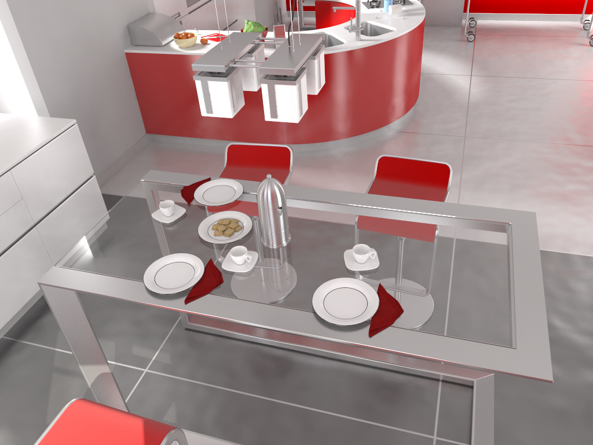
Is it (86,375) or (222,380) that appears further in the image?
(222,380)

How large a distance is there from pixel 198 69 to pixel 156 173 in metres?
1.08

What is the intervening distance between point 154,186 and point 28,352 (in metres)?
1.37

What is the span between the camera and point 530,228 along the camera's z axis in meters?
1.90

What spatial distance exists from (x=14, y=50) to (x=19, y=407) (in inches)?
90.9

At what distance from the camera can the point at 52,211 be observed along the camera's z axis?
3.21 meters

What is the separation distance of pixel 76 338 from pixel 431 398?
164 cm

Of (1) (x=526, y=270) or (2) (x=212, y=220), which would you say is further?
(2) (x=212, y=220)

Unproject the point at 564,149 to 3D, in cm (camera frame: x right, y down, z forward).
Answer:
(224, -61, 430)

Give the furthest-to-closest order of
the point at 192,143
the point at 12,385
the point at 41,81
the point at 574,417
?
1. the point at 192,143
2. the point at 41,81
3. the point at 12,385
4. the point at 574,417

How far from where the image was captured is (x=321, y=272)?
1783 mm

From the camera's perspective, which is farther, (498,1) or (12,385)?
(498,1)

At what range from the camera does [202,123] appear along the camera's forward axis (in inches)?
182

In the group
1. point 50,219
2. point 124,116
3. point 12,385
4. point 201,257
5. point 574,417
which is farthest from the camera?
point 124,116

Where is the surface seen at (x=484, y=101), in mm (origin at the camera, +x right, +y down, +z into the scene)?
(1893, -1212, 5156)

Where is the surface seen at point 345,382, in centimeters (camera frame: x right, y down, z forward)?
(25, 81, 259)

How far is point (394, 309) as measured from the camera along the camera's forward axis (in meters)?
1.62

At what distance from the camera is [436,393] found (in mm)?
2510

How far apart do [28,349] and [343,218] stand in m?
2.06

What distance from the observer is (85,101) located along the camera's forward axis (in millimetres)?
4031

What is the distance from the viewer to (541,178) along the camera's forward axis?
3968mm

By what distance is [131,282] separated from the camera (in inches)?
71.2

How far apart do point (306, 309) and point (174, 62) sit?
10.9ft
